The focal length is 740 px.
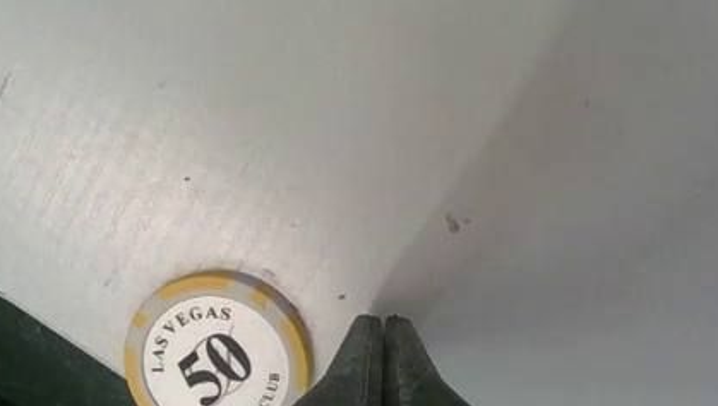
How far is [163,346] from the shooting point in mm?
159

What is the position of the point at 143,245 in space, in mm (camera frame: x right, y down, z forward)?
(-45, 9, 157)

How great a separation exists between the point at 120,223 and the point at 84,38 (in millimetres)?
38

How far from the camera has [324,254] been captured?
151mm

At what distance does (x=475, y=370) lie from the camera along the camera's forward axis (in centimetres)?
15.1

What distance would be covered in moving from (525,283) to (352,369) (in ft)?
0.166

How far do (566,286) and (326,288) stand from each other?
0.049m

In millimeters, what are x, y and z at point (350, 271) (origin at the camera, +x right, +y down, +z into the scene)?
(-2, 14, 151)

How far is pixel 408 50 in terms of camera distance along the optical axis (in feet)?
0.467

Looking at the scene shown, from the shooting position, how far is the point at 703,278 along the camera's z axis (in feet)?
0.462

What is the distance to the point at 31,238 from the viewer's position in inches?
6.29

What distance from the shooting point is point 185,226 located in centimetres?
15.5

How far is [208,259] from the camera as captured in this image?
155mm

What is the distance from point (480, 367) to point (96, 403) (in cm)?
9.3

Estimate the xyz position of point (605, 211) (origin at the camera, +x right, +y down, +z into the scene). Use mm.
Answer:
(48, 2, 142)

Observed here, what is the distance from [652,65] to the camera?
0.447 feet

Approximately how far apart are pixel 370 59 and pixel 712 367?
9.1 cm
